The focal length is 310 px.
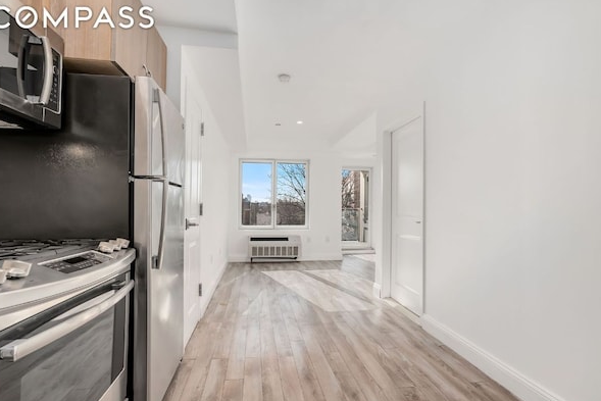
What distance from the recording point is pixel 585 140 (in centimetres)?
151

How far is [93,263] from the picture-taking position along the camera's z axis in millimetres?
1087

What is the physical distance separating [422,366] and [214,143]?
335 cm

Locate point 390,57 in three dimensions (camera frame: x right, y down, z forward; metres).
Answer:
(0.81, -1.28, 2.83)

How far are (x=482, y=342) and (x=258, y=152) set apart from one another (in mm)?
5260

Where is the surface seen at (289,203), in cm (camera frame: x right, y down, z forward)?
(-24, 7, 677)

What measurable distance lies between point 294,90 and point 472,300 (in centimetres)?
270

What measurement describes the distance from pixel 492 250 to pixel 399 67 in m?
1.88

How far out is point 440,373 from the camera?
204cm

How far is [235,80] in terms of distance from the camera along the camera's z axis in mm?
2787

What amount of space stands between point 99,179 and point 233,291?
2897 millimetres

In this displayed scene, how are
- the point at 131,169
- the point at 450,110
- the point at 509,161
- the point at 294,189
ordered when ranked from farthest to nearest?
1. the point at 294,189
2. the point at 450,110
3. the point at 509,161
4. the point at 131,169

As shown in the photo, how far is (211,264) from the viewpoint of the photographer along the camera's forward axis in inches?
153

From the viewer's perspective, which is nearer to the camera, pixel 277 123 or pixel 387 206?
pixel 387 206

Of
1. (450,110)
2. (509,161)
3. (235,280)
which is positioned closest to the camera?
(509,161)

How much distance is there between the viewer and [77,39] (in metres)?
1.40

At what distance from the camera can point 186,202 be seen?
237 centimetres

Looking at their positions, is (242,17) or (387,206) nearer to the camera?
(242,17)

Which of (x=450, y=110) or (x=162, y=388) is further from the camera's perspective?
(x=450, y=110)

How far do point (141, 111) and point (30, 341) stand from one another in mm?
1024

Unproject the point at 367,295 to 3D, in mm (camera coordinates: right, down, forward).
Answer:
(839, 1182, 3880)

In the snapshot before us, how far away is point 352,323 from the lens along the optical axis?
2901mm

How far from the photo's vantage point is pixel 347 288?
4.23 metres
